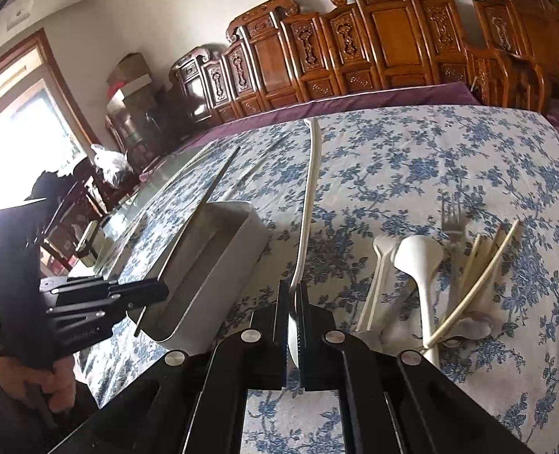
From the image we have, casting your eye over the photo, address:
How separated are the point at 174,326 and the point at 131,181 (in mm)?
1829

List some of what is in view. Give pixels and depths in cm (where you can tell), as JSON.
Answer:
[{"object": "long white spoon", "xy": [307, 199]}, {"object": "tray", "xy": [223, 266], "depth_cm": 25.8}, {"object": "blue floral cloth", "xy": [432, 167], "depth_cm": 30.2}]

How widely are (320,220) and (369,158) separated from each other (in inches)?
6.11

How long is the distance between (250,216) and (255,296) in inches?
3.78

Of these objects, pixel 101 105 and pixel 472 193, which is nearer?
pixel 472 193

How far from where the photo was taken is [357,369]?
62mm

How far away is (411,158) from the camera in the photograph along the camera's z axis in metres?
0.335

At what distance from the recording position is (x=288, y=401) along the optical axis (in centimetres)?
17.1

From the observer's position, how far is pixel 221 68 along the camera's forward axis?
1.361m

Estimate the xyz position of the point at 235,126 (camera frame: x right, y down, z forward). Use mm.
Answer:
(-270, -607, 1369)

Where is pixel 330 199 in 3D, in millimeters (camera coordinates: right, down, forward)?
(73, -40, 342)

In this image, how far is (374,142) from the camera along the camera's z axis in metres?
0.413

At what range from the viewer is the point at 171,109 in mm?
1782

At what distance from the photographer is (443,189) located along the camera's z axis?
265 millimetres

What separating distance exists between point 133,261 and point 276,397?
1.407 ft

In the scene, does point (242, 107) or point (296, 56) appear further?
point (242, 107)

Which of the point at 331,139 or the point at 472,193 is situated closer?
the point at 472,193

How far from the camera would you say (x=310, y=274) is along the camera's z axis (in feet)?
0.865
